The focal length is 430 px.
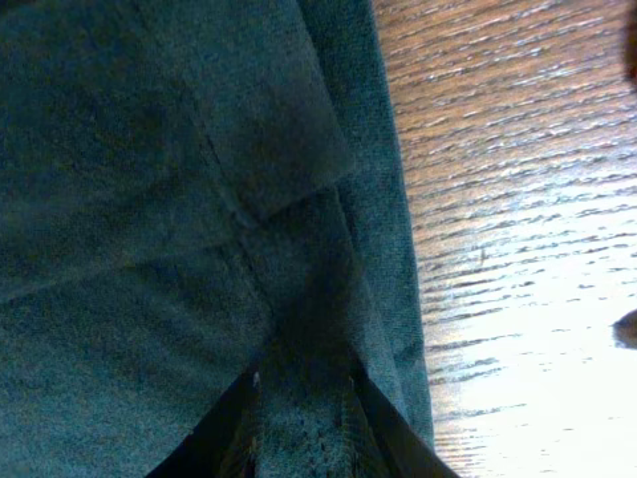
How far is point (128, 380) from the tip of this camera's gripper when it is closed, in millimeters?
45

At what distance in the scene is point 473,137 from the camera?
7.8cm

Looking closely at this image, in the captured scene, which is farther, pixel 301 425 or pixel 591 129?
pixel 301 425

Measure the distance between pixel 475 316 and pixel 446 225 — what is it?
21 mm

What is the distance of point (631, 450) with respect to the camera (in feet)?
0.316

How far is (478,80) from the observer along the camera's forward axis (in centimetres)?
7.5

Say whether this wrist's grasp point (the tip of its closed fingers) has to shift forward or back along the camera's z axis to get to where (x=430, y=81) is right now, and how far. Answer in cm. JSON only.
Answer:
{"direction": "back", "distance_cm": 1.9}

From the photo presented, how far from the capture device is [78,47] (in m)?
0.078

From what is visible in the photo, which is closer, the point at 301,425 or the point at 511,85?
the point at 511,85

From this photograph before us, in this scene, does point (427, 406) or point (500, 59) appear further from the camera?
point (427, 406)

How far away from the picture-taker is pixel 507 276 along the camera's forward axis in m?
0.086

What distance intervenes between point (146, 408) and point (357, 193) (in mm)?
77

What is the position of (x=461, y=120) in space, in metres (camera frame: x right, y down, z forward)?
(0.025, -0.021, 0.077)

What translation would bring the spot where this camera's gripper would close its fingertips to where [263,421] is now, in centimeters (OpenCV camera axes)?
(-0.9, 1.0, 0.9)

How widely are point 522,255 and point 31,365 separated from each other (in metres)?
0.119

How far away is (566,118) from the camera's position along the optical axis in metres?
0.075

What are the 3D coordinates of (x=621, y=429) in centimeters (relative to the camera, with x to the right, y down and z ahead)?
(6.5, 4.1, 9.5)

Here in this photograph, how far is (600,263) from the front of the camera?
0.083 metres

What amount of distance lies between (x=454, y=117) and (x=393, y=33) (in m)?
0.018

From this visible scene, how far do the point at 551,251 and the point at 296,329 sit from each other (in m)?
0.053

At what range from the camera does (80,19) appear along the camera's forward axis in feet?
0.251

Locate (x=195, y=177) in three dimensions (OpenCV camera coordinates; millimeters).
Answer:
(-24, -12, 84)

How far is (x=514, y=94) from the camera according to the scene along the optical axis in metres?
0.075

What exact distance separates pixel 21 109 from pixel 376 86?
0.232 feet

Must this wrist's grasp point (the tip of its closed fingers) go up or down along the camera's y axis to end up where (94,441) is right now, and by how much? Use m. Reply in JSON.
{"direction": "down", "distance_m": 0.021}
